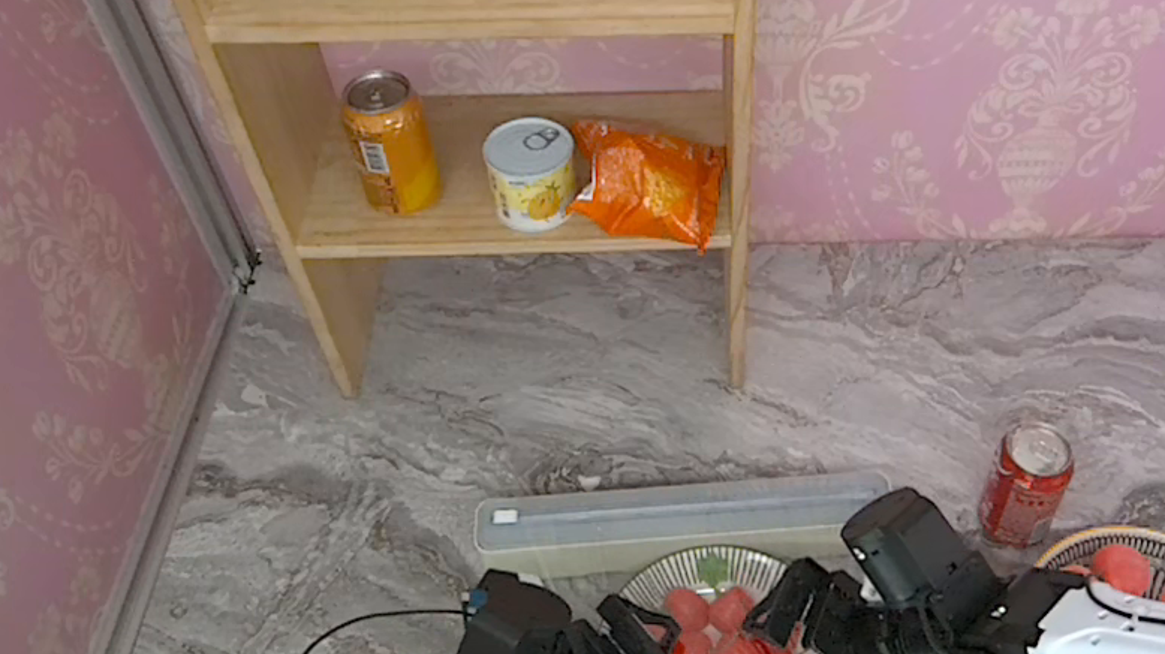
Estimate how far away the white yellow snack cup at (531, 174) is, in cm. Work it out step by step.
Edges: (531, 114), (531, 235)
True size ≈ 10.3 cm
Apparent size = 235 - 114 = 121 px
Focal length ≈ 1110 px
Distance from the camera = focal length × true size / apparent size = 1110 × 10.3 / 121 = 94.5 cm
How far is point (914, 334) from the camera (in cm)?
116.1
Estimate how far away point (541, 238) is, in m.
0.943
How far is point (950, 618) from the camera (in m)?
0.700
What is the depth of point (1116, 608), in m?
0.615
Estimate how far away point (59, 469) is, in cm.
94.2
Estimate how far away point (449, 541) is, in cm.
100.7
